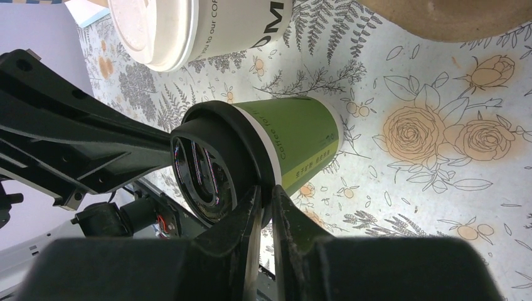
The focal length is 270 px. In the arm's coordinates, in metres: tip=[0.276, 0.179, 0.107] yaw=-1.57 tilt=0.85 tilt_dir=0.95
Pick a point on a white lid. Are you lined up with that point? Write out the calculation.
White lid: at (155, 23)
Going straight down, the gripper lands at: (280, 179)
Offset right in the picture ~ -0.065 m
Offset up in the picture ~ 0.082 m
Picture right, in the arm's axes = (cos(yaw), sin(yaw)) = (cos(-1.57), sin(-1.57)) = (0.001, -1.000)
Picture up, in the arm's axes = (-sin(yaw), cos(yaw)) = (1.000, 0.001)
Move = offset right * picture right + offset up * picture up = -0.065 * (0.001, -1.000) + 0.082 * (1.000, 0.001) = (0.082, 0.065) m
New position = tip + move = (0.276, 0.179) + (0.082, 0.065) = (0.358, 0.244) m
Length of the move = sqrt(0.082**2 + 0.065**2) = 0.105 m
Lined up (within 0.02 m)? 0.105 >= 0.02, so no
